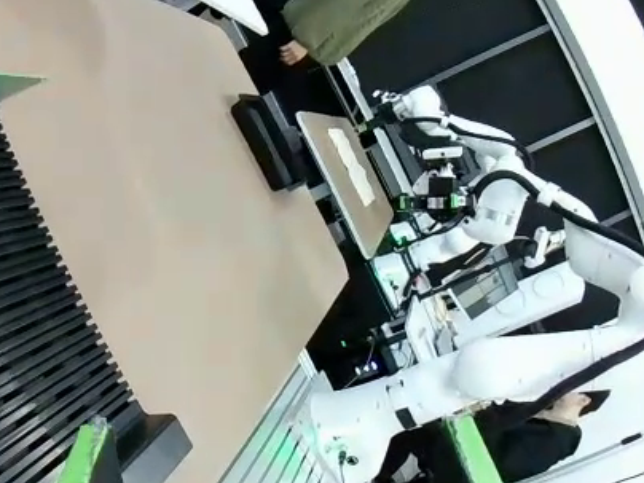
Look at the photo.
### Which is nearer in depth, the point at column 412, row 400 or the point at column 458, row 8?
The point at column 412, row 400.

### What depth does the camera see the point at column 34, row 464 at? Round it.
28 centimetres.

### Under 80 centimetres from the camera, the point at column 85, row 45?
Yep.

### Estimate the distance between the camera and the point at column 496, row 48. Round it.
458 centimetres.

### Say the depth of the point at column 627, row 333. Round it.
89 centimetres.

